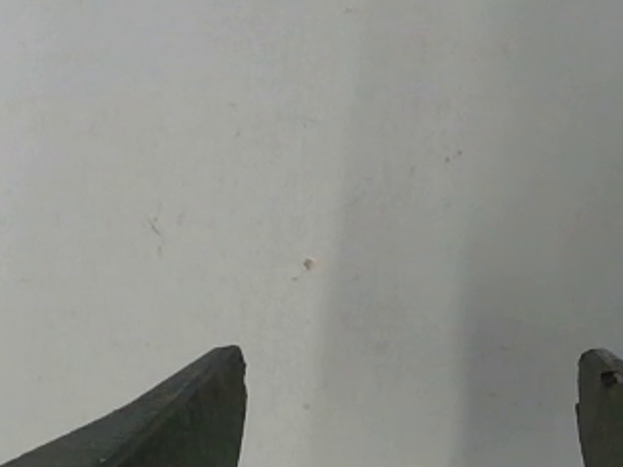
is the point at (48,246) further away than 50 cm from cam No
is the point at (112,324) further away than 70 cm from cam No
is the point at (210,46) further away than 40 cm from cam No
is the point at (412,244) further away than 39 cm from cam No
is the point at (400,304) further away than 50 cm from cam No
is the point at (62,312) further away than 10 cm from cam Yes
